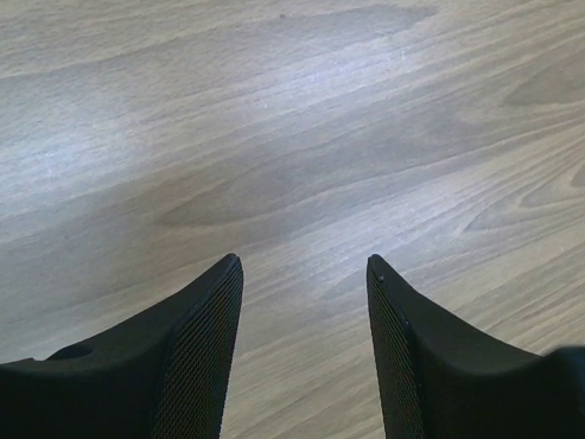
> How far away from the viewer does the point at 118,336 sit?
Approximately 3.4 in
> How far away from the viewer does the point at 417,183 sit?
Approximately 10.5 in
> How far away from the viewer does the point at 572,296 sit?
Approximately 12.3 in
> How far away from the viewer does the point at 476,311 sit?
Approximately 11.3 in
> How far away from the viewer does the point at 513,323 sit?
Approximately 11.7 in
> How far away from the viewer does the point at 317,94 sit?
Approximately 9.6 in
